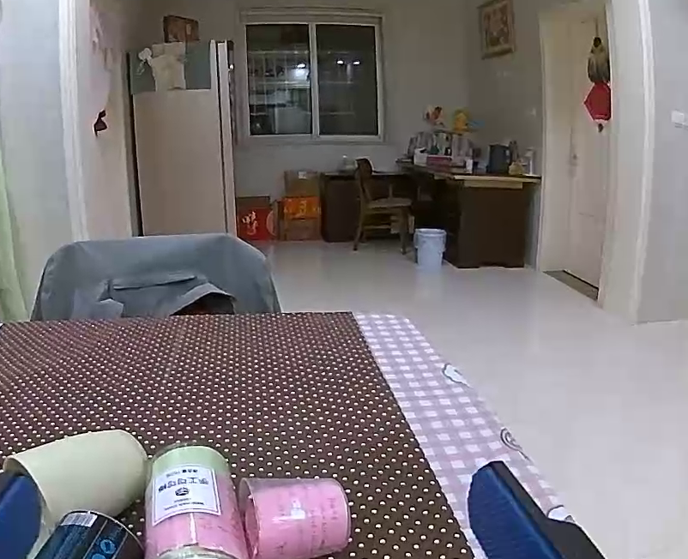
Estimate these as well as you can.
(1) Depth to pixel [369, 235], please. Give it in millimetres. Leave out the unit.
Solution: 4882
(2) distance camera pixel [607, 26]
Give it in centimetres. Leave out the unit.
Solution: 279.5
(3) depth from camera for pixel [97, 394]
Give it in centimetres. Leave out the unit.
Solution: 56.2
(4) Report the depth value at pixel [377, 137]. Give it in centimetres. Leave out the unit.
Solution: 510.5
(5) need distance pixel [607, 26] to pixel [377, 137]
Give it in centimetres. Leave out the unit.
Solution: 270.0
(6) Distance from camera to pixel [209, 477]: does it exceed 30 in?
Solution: no
